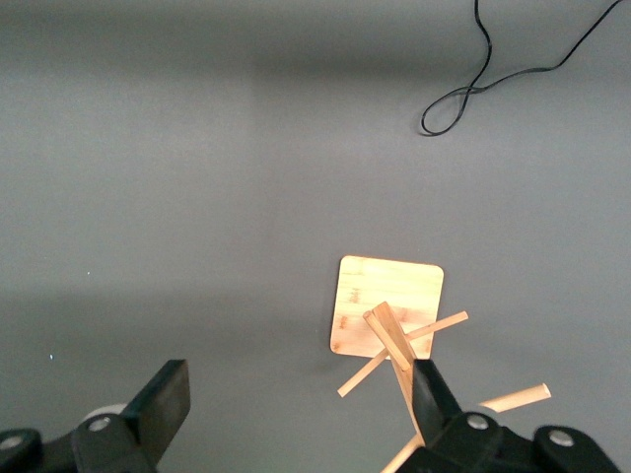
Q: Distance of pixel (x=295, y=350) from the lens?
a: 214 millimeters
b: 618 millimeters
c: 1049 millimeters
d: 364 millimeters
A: b: 618 millimeters
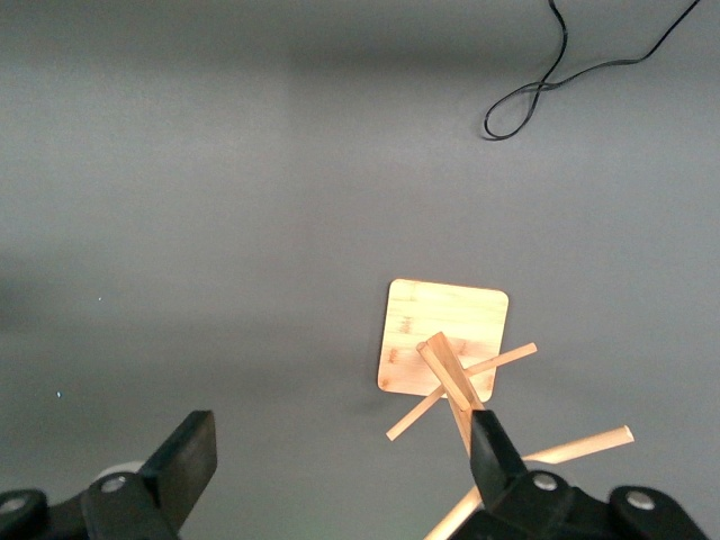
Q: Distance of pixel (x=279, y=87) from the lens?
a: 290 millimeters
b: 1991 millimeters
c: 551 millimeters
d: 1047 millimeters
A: c: 551 millimeters
